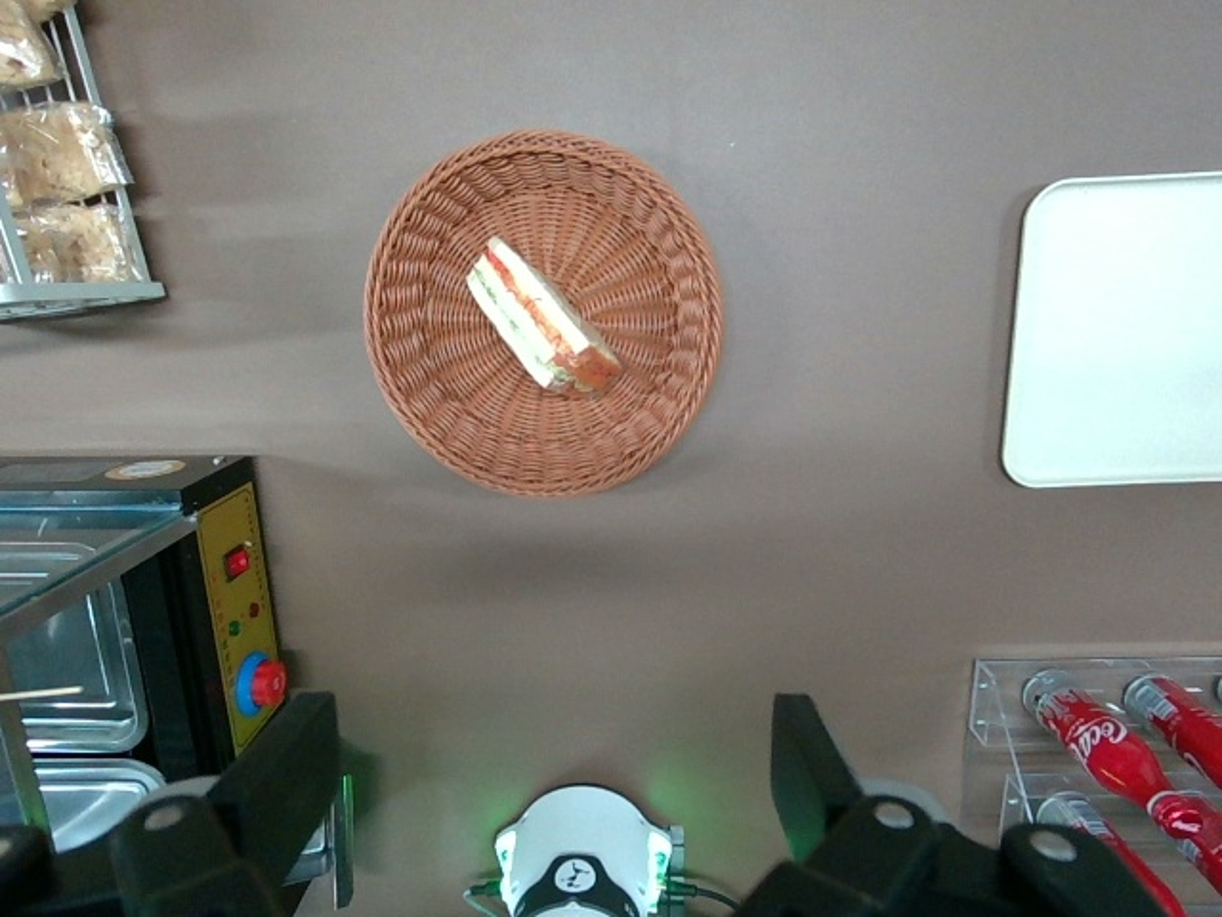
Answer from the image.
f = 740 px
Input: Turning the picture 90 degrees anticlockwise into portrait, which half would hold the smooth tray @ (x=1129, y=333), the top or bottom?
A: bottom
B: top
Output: B
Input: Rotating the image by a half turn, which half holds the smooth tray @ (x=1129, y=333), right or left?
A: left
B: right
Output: A
